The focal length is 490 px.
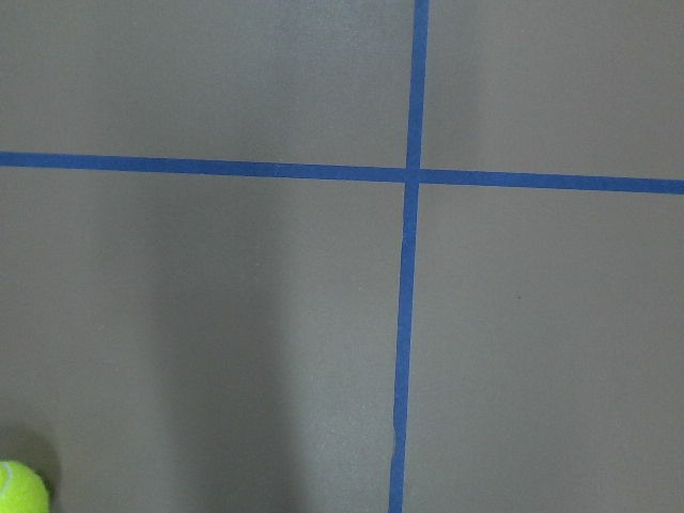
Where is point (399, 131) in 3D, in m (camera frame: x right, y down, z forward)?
(0.041, -0.088, 0.352)

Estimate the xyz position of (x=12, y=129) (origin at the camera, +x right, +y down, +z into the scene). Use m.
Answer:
(-0.233, -0.088, 0.347)

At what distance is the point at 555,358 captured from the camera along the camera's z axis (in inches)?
14.30

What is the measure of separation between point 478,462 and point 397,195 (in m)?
0.207

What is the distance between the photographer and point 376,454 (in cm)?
36.5

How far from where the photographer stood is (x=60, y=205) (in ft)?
1.151

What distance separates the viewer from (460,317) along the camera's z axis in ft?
1.183

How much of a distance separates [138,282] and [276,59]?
0.615ft

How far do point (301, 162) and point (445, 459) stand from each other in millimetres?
242

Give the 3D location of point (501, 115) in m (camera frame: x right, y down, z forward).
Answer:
(0.114, -0.099, 0.352)

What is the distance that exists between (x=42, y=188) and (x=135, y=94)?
0.094 meters

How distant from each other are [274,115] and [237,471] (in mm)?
261

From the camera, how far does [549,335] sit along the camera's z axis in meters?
0.362

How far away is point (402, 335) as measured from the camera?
36.1 centimetres

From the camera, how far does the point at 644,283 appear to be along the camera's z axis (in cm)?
36.1

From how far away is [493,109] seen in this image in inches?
13.86

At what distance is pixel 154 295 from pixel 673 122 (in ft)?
1.297

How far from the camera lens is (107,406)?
360 mm
